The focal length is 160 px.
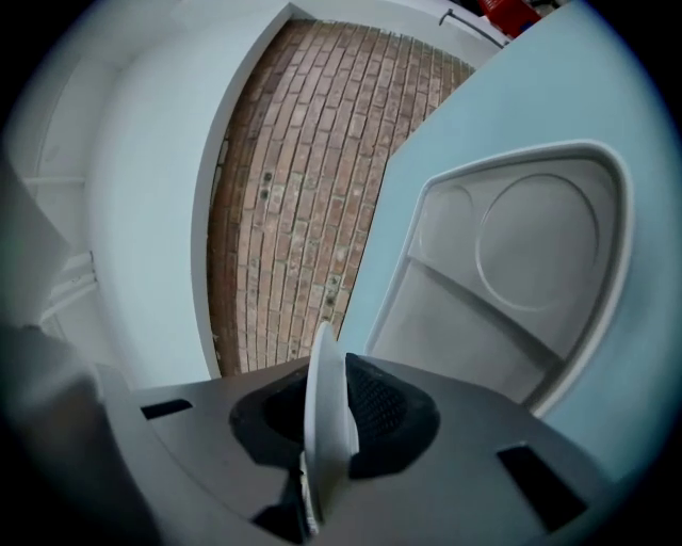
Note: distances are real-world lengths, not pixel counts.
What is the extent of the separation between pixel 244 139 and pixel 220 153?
126mm

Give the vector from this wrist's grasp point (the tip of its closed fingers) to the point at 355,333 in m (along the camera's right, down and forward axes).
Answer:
(0.054, 0.139, 0.400)

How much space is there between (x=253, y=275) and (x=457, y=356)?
754 millimetres

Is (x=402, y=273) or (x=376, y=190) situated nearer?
(x=402, y=273)

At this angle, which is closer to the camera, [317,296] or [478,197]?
[478,197]

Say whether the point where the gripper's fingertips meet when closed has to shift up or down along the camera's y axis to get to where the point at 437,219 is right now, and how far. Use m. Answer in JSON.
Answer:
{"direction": "up", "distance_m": 0.123}

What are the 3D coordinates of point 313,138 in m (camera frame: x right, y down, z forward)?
(-0.107, -0.537, 0.516)

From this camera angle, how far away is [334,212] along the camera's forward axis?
0.607m

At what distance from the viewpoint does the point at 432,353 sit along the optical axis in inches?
5.42

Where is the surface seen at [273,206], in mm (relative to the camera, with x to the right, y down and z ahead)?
(-273, -275, 592)

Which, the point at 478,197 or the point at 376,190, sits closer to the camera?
the point at 478,197

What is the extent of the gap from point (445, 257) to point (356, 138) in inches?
25.07

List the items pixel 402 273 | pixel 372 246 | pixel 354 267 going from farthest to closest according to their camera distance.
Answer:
pixel 354 267, pixel 372 246, pixel 402 273

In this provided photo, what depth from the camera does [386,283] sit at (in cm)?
35.3

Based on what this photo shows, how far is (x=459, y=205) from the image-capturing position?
139mm

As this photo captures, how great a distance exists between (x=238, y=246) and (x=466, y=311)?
77.8 cm

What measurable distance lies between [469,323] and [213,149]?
851 millimetres

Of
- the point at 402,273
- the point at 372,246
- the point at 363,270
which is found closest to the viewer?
the point at 402,273

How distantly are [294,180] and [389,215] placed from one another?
0.405 meters

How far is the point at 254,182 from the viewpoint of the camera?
55.9cm

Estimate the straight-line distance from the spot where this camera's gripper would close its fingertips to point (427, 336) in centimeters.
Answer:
11.0

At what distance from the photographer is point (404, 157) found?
375 mm

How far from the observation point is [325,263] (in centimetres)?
66.6

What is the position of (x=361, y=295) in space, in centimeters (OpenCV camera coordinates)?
(7.1, 7.2, 53.7)

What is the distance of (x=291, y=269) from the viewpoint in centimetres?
67.0

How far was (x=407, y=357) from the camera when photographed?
6.93 inches

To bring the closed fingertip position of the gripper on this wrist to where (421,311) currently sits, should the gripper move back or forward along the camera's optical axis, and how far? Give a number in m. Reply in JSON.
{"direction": "forward", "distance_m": 0.071}
